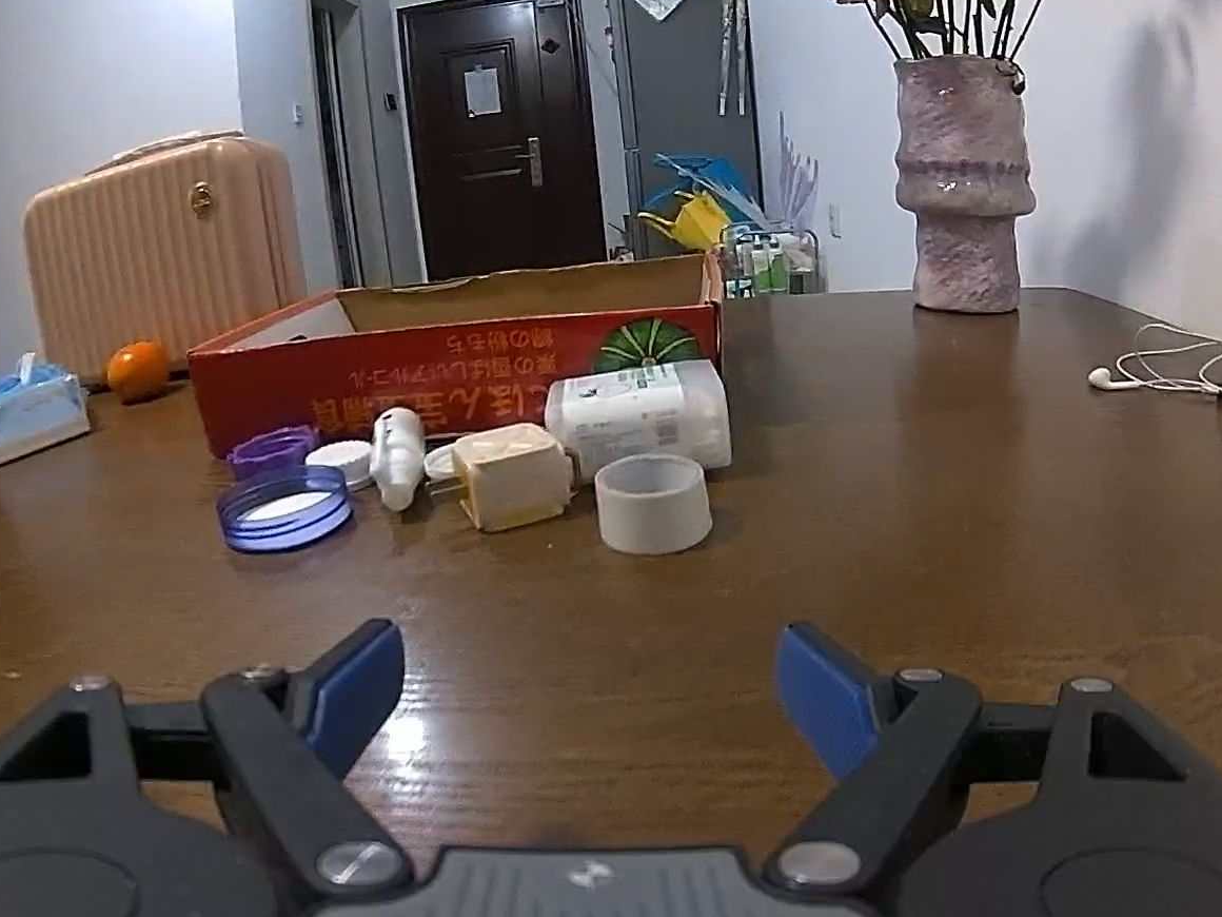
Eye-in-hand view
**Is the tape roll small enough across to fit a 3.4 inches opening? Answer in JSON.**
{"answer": true}

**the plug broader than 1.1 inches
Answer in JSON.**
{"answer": true}

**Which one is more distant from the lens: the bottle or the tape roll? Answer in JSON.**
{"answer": "bottle"}

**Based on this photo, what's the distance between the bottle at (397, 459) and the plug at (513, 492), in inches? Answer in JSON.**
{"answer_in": 2.7}

